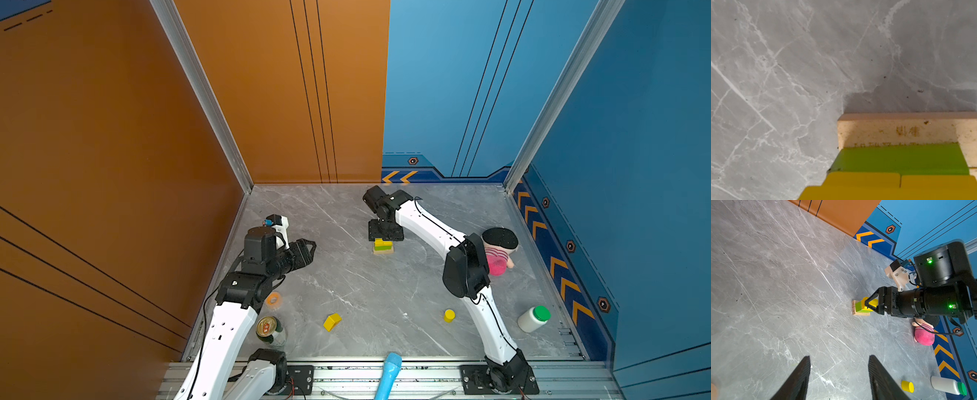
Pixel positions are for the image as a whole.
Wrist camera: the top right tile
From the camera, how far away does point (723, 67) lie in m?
0.172

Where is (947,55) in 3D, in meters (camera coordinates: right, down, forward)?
(0.055, -0.022, 0.139)

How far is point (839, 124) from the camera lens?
0.147m

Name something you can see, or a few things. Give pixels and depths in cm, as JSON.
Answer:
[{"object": "green bar", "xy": [899, 159], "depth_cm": 12.5}]

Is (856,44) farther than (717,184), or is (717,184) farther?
(717,184)

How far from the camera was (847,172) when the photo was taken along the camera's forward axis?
117mm

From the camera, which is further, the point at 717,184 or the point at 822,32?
the point at 717,184

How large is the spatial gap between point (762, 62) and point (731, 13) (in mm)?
28

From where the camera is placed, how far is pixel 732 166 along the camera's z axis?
0.184 metres

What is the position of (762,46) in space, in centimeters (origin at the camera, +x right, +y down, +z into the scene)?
(-4.2, -2.7, 16.3)

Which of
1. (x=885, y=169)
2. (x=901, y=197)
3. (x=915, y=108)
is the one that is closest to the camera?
(x=901, y=197)

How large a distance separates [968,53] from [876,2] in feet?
0.179

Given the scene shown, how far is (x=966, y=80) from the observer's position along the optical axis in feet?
0.456

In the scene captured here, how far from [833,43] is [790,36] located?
0.079 feet

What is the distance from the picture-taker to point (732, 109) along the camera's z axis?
17.6 cm

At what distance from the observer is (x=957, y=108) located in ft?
0.470

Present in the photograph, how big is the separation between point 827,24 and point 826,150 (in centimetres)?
6.7

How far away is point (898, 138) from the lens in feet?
0.458
